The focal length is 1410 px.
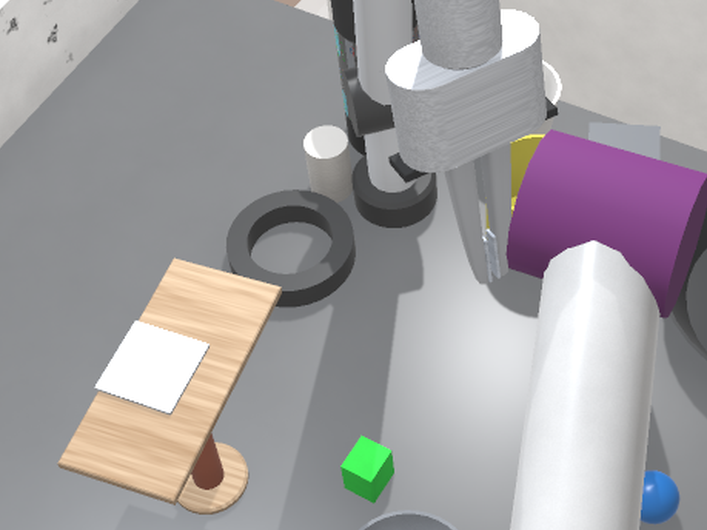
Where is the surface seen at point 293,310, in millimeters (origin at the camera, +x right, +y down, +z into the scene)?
(-52, 39, 1229)

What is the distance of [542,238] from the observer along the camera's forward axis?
0.598m

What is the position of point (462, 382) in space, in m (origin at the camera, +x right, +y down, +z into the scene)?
(0.090, 0.097, 1.171)

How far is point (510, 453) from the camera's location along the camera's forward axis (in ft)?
3.701

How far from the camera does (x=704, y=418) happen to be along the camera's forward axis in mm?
1132

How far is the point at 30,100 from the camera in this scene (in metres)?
1.386

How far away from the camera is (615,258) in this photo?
1.920 feet

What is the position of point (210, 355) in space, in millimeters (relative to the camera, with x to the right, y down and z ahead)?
(-102, 64, 1013)

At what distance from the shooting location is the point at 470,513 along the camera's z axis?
1.100m

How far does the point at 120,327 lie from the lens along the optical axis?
123.3 centimetres

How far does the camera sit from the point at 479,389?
116.6 cm

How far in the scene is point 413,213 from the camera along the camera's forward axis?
4.123 feet
